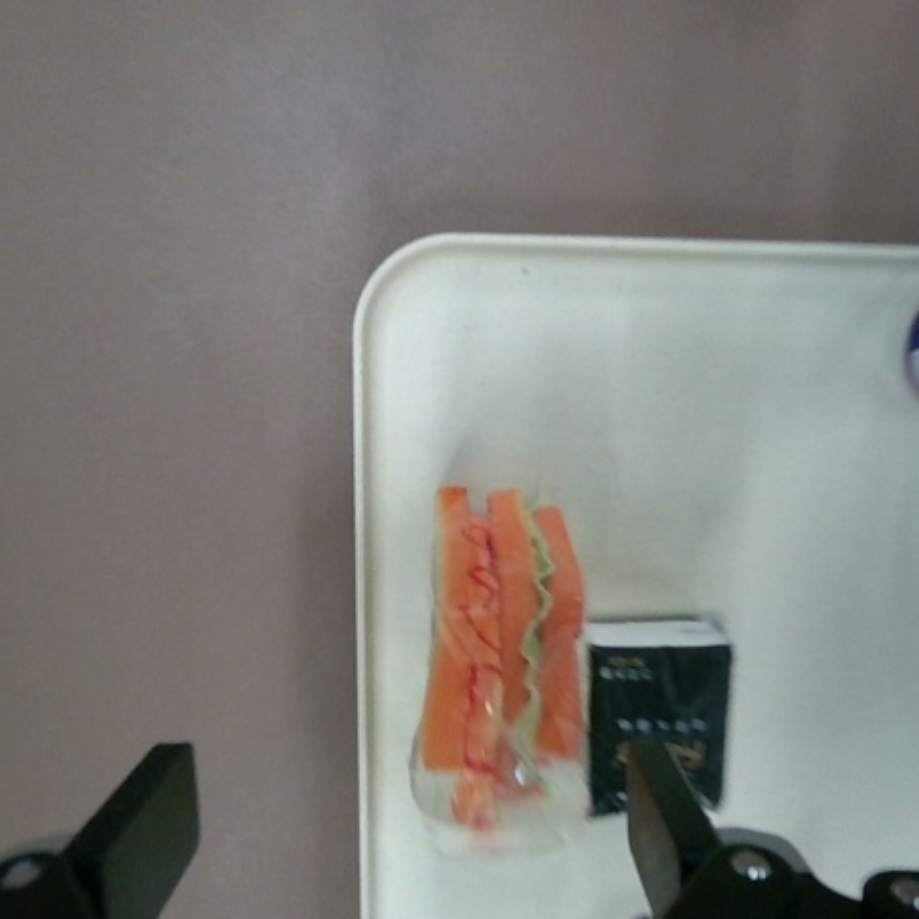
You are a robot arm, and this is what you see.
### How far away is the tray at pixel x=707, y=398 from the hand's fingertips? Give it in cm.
The fingertips are 17.9 centimetres from the tray.

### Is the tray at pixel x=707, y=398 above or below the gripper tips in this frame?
The tray at pixel x=707, y=398 appears above the gripper tips in the frame.

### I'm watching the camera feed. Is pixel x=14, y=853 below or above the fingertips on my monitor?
In the camera image, pixel x=14, y=853 is below the fingertips.

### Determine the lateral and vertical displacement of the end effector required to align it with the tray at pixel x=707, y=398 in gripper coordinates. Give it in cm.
The gripper should go 9.6 centimetres to the right and 6.8 centimetres up.

